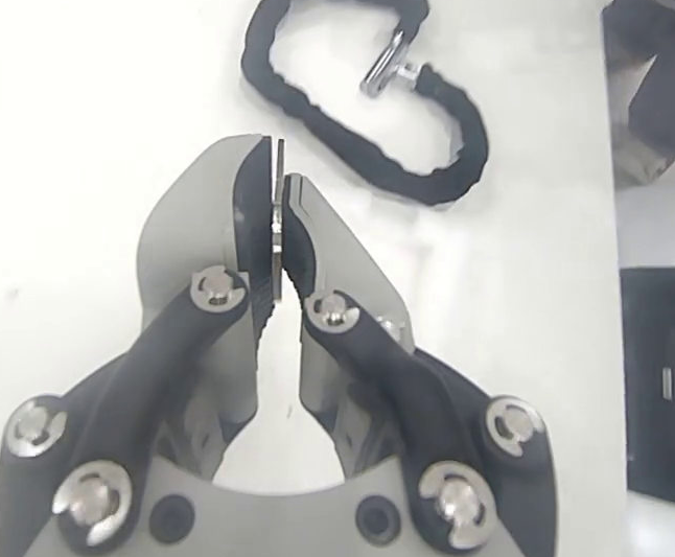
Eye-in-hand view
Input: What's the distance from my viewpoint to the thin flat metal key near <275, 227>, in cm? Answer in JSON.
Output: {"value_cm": 12}
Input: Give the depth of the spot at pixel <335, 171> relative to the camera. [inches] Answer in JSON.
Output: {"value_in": 14}
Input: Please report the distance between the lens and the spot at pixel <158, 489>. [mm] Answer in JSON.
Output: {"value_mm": 67}
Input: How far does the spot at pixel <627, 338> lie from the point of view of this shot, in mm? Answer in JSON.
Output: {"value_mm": 817}
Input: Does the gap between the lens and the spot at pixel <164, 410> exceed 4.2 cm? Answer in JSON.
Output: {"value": true}
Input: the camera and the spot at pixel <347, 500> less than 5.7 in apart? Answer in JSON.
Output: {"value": true}
